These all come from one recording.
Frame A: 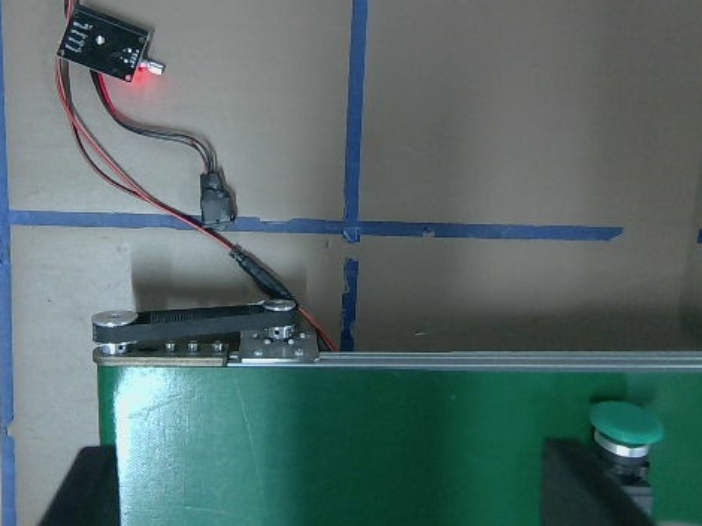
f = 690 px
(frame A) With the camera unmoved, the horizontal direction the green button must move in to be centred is left.
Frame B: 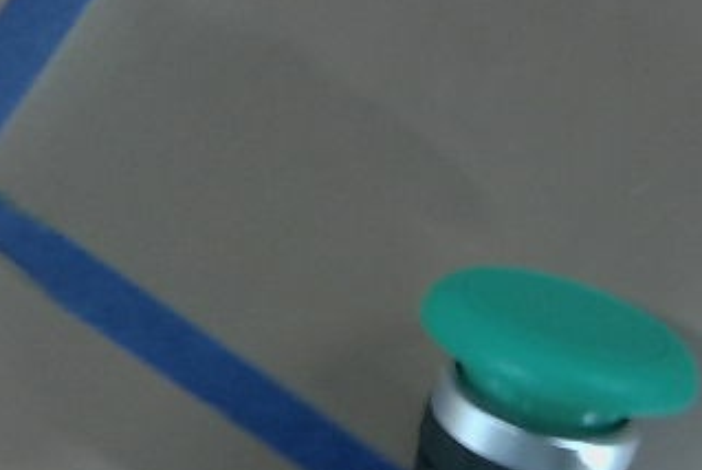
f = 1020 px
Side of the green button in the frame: right.
